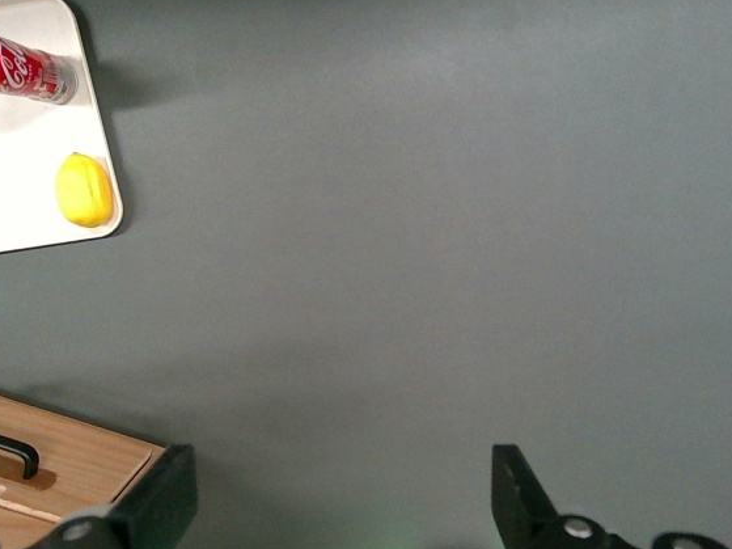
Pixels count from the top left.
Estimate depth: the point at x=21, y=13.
Approximately 21.8 inches
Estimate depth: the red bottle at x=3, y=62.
Approximately 18.3 inches
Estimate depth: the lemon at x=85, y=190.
Approximately 22.1 inches
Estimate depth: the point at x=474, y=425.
Approximately 25.6 inches
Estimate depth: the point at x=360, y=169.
Approximately 23.1 inches
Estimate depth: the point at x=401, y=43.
Approximately 22.0 inches
